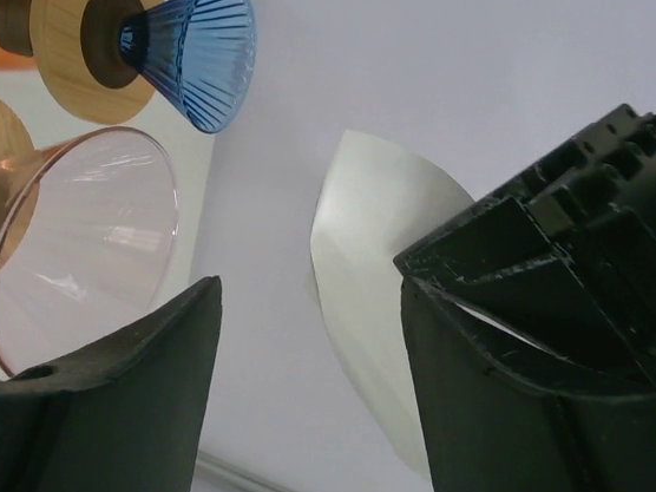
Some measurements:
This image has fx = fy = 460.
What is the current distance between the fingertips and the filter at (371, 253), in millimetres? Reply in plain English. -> Looks like 47 millimetres.
